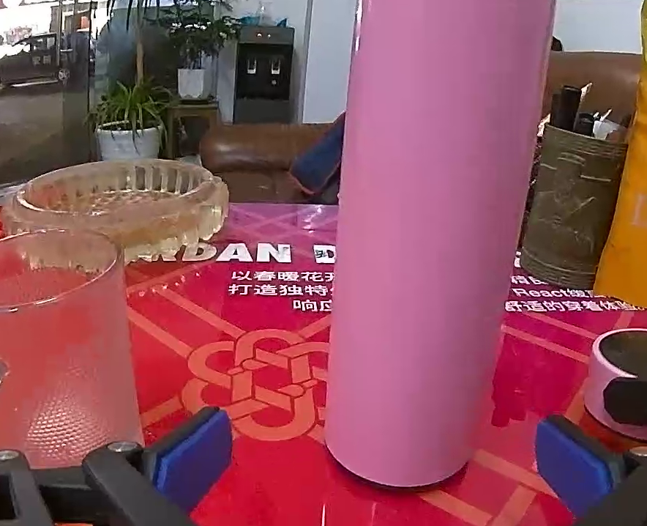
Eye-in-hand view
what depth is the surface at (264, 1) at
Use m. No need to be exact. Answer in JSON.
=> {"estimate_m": 3.45}
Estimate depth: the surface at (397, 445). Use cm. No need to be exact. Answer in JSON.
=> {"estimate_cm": 20}
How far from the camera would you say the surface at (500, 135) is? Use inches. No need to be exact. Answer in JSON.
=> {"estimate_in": 6}
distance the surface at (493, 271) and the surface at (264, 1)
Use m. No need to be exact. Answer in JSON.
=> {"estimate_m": 3.76}
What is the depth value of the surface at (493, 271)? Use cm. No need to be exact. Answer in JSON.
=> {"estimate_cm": 18}
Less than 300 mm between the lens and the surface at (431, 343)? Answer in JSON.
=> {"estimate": true}
